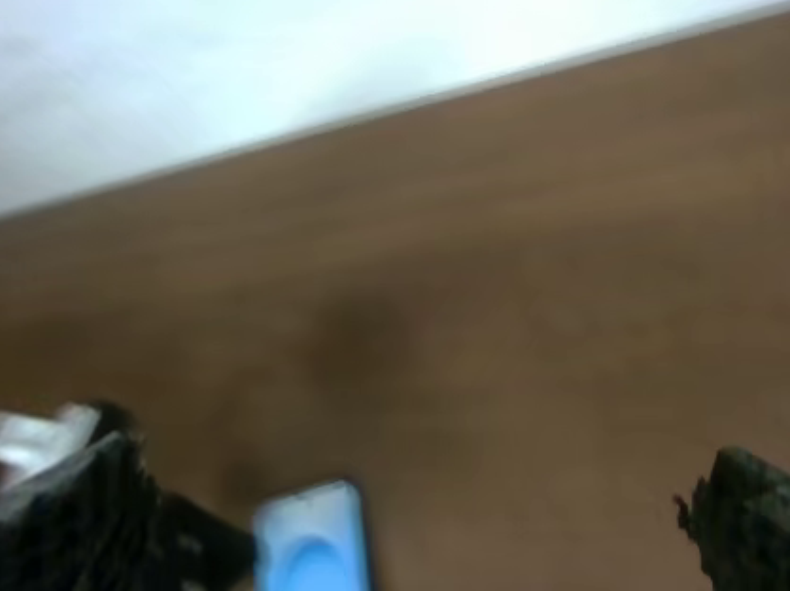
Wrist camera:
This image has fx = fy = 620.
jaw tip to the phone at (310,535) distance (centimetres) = 33
